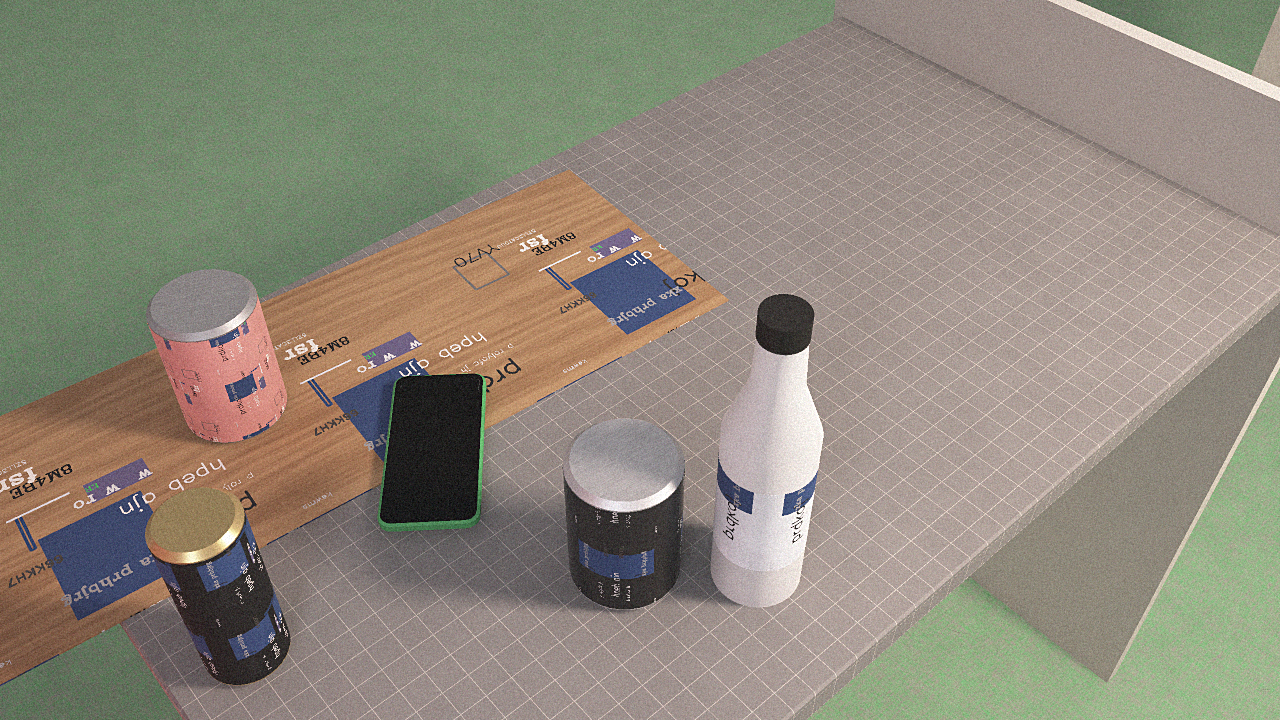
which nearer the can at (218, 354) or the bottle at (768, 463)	the bottle
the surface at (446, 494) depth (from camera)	826 mm
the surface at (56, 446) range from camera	868 mm
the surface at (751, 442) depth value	673 mm
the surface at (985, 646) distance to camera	1550 mm
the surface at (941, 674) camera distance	1521 mm
